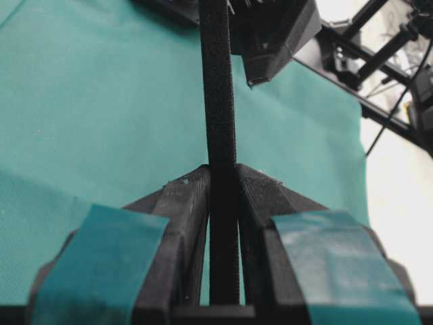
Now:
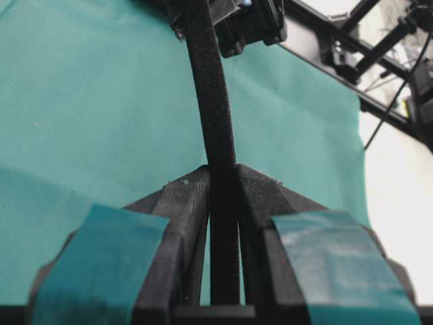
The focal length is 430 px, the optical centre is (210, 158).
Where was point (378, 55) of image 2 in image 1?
[380, 61]
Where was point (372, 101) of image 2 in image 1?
[373, 107]
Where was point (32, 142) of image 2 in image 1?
[35, 147]
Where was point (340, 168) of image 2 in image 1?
[341, 175]
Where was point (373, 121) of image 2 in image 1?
[375, 127]
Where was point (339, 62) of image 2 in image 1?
[341, 68]
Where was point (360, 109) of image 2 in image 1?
[362, 115]
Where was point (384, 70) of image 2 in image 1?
[386, 76]
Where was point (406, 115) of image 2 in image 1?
[407, 121]
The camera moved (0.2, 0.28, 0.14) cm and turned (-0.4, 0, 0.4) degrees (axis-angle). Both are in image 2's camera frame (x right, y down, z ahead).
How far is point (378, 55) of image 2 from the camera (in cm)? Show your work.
In image 1: (380, 61)
Lens distortion: small
Corrected for the turn = (380, 61) rotated by (0.4, 0, -0.4) degrees = (380, 57)
Parallax in x = 380 - 378 = 2 px, too small to triangulate
Depth by eye ≈ 79.8 cm
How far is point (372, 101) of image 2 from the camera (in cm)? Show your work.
In image 1: (373, 107)
Lens distortion: small
Corrected for the turn = (373, 107) rotated by (0.4, 0, -0.4) degrees = (373, 103)
Parallax in y = 103 - 101 = 2 px, too small to triangulate
Depth by eye ≈ 77.5 cm
